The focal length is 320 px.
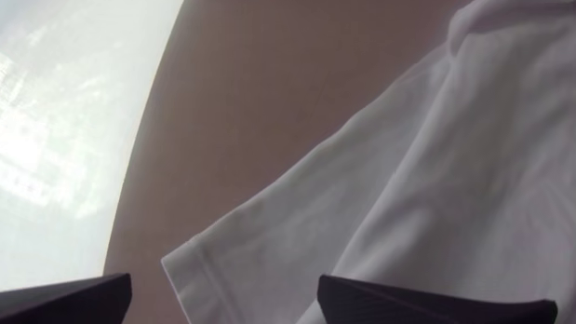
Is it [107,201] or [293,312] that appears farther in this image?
[107,201]

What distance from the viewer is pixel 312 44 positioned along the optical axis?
26.1cm

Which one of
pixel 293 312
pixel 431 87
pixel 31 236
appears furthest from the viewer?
pixel 31 236

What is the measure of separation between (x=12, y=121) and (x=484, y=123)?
0.441m

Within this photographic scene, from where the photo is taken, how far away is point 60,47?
0.319m

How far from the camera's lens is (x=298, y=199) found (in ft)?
0.668

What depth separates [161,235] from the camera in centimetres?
21.6

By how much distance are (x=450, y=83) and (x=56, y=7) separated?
17.76 inches

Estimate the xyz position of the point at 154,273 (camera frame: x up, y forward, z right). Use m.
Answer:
(-0.079, 0.203, -0.094)

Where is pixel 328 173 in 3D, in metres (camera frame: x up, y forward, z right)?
(-0.007, 0.207, 0.026)

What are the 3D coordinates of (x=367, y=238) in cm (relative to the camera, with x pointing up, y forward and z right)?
(-4.4, 18.3, 4.8)

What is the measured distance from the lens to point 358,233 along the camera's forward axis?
0.185 metres

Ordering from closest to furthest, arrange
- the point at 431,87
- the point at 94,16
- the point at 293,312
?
the point at 293,312, the point at 431,87, the point at 94,16

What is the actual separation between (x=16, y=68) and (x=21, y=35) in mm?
45

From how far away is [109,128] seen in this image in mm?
288

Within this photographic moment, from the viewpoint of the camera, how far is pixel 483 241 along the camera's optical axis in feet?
0.539

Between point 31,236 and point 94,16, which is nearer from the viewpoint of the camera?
point 31,236

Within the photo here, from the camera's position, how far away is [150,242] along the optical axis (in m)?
0.215

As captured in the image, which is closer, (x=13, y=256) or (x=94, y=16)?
(x=13, y=256)

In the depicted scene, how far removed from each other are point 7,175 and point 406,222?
374mm

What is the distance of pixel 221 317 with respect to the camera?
17.9 centimetres

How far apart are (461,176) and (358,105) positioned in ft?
0.282

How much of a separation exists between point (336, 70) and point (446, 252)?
0.152 metres
